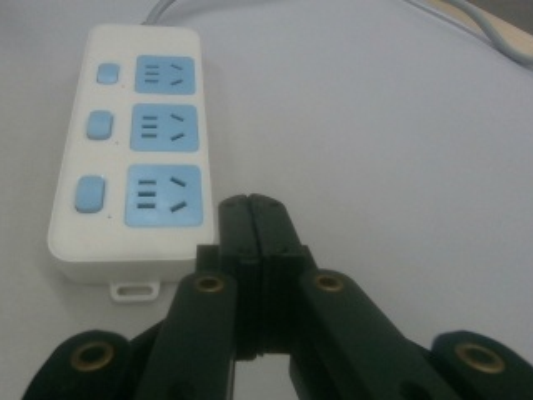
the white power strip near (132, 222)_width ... 6.9 cm.
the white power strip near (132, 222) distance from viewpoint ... 15.7 cm.
